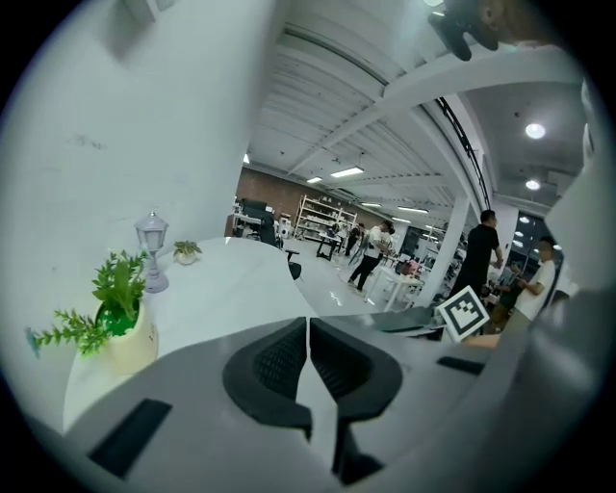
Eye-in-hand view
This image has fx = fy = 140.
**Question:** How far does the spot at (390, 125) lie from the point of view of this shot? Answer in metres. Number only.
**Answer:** 1.58

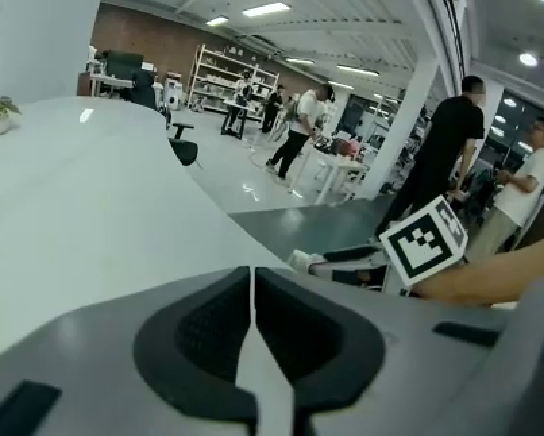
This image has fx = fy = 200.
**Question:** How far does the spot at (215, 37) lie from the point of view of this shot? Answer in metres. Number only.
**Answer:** 3.64

